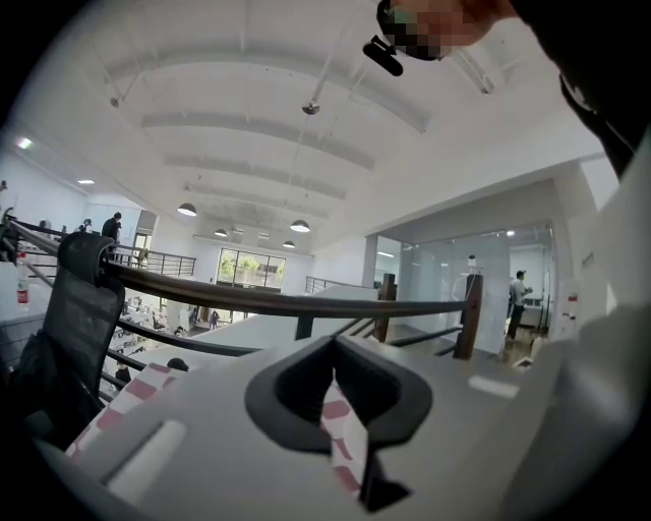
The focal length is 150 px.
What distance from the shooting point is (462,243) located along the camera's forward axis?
2.876m

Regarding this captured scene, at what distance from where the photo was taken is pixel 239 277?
4.776 meters

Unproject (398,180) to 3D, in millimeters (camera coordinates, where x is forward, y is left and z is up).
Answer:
(2305, -1183, 1357)

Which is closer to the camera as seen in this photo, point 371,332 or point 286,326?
point 286,326

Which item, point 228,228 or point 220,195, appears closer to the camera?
point 220,195

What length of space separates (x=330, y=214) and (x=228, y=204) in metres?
3.417

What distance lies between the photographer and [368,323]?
7.847 feet

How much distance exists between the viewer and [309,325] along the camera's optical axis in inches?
21.99

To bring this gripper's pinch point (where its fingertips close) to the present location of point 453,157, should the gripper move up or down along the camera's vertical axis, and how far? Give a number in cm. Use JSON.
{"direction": "up", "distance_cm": 131.1}

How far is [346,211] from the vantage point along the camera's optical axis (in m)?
4.073

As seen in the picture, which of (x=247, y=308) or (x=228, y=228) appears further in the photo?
(x=228, y=228)

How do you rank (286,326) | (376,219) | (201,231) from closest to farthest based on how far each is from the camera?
(286,326), (376,219), (201,231)

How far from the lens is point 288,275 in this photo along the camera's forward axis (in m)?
5.201

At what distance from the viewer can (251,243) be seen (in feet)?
16.463

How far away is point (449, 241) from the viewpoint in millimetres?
3200

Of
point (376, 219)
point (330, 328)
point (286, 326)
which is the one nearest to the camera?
point (286, 326)

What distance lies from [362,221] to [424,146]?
1.857 meters

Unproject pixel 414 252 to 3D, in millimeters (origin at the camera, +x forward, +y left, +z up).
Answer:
(4153, -2518, 227)

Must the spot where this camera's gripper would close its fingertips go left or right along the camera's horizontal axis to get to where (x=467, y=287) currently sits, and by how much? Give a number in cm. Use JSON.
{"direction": "right", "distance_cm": 138.4}

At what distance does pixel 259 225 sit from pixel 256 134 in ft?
10.946

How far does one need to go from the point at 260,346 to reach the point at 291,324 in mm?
454

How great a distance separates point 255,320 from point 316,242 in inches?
168.88

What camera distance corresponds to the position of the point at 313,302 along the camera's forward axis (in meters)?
0.555

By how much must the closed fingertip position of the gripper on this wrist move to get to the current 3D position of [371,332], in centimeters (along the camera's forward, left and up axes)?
(229.3, -72.4, -115.4)

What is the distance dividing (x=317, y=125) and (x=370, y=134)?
0.954 m

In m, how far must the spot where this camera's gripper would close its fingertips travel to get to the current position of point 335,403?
0.440

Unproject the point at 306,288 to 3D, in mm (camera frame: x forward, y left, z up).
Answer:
(5308, 755, -979)
